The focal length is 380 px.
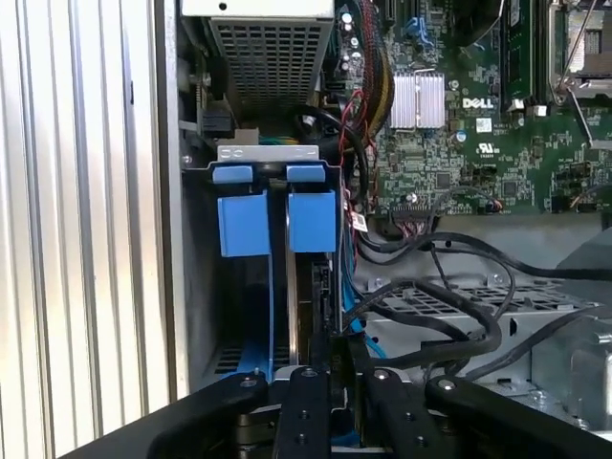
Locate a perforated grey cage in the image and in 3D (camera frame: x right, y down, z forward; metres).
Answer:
[432,301], at (0.088, 0.046, 0.262)

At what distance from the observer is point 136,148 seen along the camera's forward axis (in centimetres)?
30.9

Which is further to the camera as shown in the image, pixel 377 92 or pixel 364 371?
pixel 377 92

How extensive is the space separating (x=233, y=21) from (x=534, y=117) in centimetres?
27.5

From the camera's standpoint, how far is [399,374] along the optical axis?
0.366 feet

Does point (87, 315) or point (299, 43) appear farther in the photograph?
point (87, 315)

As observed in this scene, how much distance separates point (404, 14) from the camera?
30.2 centimetres

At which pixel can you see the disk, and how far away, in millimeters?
[314,287], 174 millimeters

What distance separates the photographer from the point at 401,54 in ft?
0.997

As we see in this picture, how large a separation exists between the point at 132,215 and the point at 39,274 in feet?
0.283

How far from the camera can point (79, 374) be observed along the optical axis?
0.305m

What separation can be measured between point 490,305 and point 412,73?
7.44 inches

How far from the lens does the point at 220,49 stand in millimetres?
178

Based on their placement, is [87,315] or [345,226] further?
[87,315]

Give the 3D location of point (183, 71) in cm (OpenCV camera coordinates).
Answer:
(-5.2, -7.0, 16.0)

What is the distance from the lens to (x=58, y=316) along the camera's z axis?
303 millimetres

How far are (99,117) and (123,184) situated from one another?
0.057 meters

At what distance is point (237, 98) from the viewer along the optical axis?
237mm

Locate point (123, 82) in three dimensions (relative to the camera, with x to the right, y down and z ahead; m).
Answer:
(-0.149, -0.125, 0.308)
